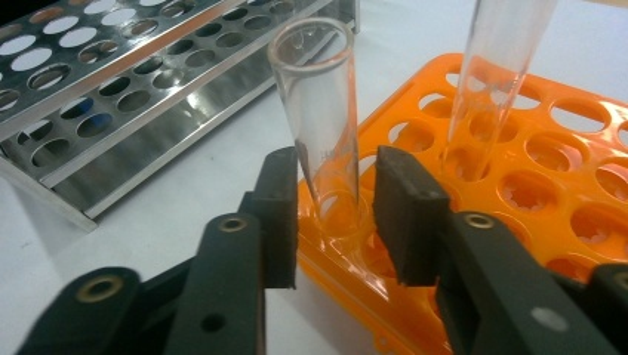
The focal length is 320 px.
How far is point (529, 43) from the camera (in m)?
0.069
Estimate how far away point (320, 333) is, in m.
0.133
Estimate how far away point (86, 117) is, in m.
0.163
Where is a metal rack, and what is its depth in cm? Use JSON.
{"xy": [190, 65], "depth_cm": 18.3}
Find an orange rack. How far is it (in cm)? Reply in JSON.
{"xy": [553, 188], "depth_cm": 10.6}
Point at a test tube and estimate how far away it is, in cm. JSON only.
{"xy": [511, 21], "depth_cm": 6.5}
